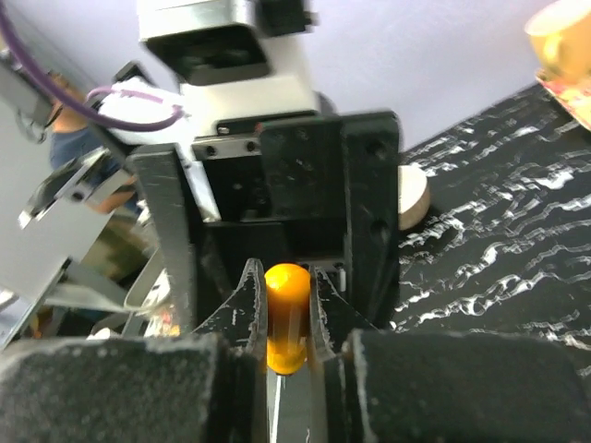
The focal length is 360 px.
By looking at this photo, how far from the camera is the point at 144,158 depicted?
0.15 meters

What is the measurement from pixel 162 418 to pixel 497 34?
769mm

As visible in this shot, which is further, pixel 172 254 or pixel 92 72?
pixel 92 72

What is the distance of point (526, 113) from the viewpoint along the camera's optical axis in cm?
59.4

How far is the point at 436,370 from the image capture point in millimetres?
35

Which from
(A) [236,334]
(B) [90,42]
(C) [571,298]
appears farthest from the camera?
(B) [90,42]

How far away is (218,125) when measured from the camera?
0.17 m

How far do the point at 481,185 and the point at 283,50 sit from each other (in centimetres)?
50.3

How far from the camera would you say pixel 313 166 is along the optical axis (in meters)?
0.16

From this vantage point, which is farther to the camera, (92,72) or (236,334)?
(92,72)

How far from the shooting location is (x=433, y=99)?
2.300ft

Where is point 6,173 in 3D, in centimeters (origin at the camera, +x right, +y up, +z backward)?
(-83.6, 15.0, -102.3)

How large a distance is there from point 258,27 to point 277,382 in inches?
20.70

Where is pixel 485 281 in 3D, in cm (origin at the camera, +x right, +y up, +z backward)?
(23.6, -7.2, -45.6)

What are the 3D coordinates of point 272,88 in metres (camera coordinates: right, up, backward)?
(-0.011, 0.060, -0.157)

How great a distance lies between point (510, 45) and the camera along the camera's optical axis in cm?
62.8

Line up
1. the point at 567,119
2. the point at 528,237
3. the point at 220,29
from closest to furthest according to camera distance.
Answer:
the point at 220,29 < the point at 528,237 < the point at 567,119

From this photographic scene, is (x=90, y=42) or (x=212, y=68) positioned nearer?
(x=212, y=68)

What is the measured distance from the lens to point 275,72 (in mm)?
152

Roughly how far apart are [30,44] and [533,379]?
93.0 cm

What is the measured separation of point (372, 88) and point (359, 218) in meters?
0.62

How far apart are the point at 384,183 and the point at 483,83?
2.181 ft

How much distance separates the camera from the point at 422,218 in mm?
588
